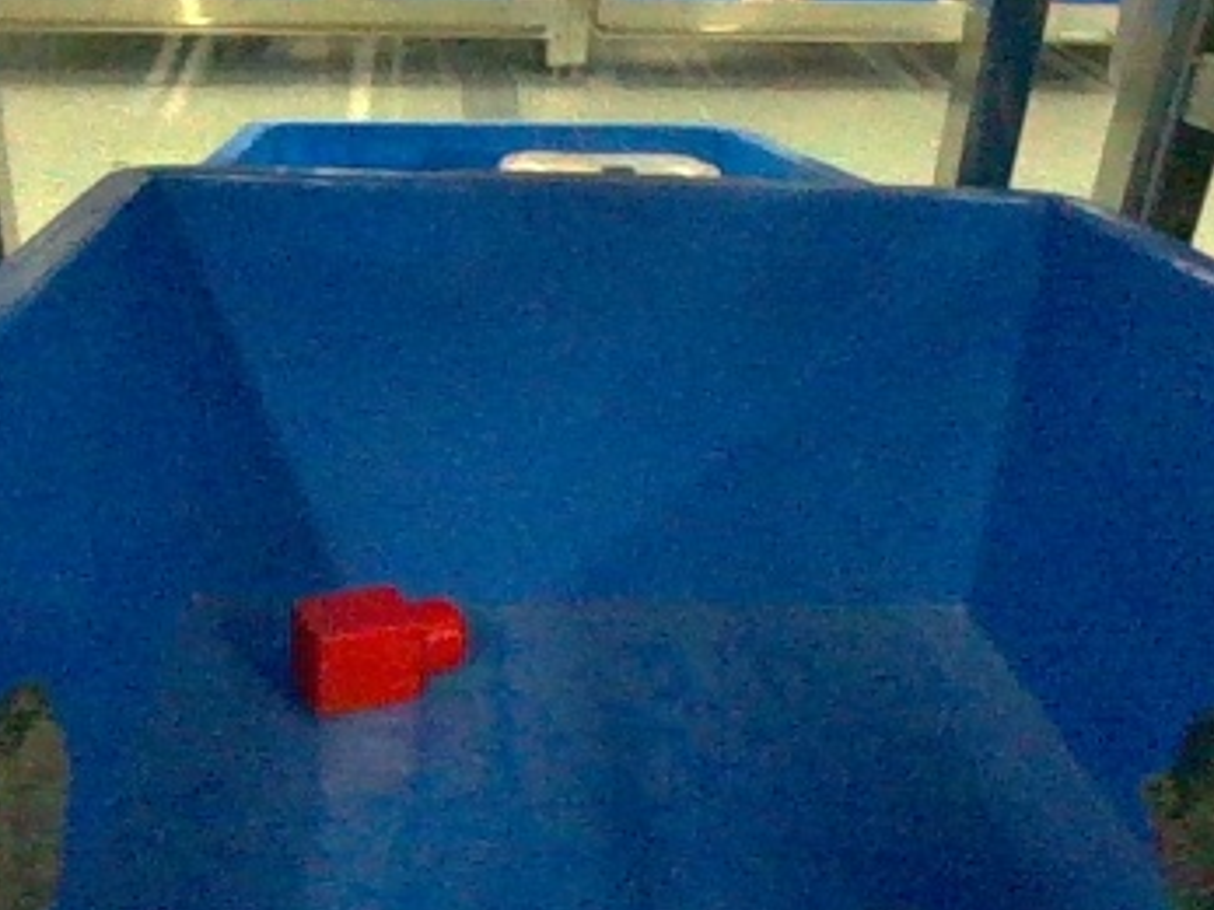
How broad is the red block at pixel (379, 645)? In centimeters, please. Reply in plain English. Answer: The red block at pixel (379, 645) is roughly 4.1 cm across.
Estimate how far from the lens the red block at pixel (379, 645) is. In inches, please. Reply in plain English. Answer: The depth of the red block at pixel (379, 645) is 18.8 in.
